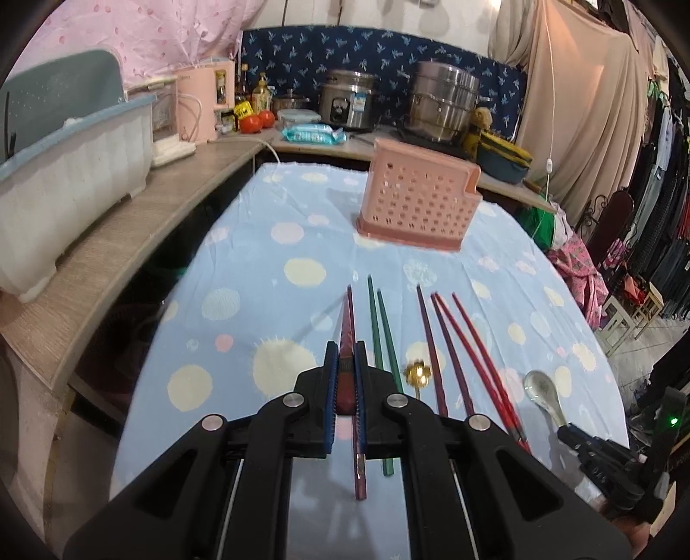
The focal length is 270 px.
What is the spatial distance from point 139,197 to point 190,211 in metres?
0.126

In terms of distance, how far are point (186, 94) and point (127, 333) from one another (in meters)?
0.616

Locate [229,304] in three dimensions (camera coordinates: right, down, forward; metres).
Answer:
(-0.131, 0.028, 0.278)

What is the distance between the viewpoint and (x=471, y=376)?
25.5cm

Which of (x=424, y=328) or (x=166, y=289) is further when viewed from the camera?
(x=166, y=289)

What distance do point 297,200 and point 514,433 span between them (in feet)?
1.590

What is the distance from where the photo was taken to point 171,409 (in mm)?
180

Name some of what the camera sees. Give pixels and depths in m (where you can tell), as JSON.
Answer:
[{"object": "pink perforated utensil holder", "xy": [416, 202], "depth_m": 0.371}, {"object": "dark red chopstick", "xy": [349, 315], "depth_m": 0.296}, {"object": "dish rack", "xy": [64, 172]}]

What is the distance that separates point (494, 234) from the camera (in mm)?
522

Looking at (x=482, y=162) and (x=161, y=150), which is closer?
(x=161, y=150)

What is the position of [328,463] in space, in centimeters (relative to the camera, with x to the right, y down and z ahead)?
(-1.4, 14.9, 17.7)

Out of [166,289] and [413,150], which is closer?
[413,150]

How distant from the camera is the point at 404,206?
0.381 meters

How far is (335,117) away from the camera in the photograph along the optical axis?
2.934 ft

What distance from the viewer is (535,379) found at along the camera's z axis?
0.840ft

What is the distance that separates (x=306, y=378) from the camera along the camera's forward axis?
9.4cm

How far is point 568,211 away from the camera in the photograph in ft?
3.537

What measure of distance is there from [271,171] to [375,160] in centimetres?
31.6
